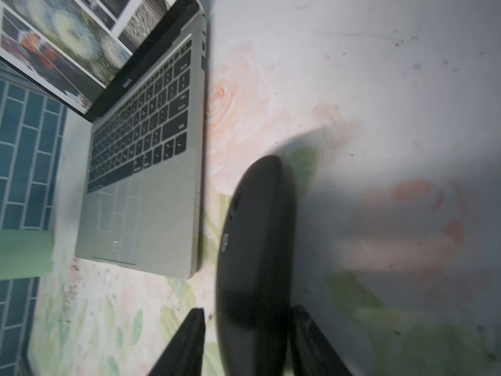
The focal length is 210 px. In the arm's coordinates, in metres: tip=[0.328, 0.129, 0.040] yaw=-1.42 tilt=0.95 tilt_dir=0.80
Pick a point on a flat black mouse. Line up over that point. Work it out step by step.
Flat black mouse: at (256, 227)
Spot straight below the gripper: (242, 314)
Offset right in the image: about 0.011 m
Offset up in the image: about 0.036 m
Image right, in the arm's axes = (cos(yaw), sin(yaw)) = (cos(-1.42), sin(-1.42)) = (0.150, -0.989)
Image up, in the arm's axes = (-sin(yaw), cos(yaw)) = (0.989, 0.150)
Move = offset right * image right + offset up * image up = 0.011 * (0.150, -0.989) + 0.036 * (0.989, 0.150) = (0.037, -0.005) m
Target = tip + move = (0.328, 0.129) + (0.037, -0.005) = (0.365, 0.124) m
Distance to move = sqrt(0.037^2 + (-0.005)^2) = 0.037 m
Lined up before moving (within 0.02 m)? 0.037 >= 0.02, so no
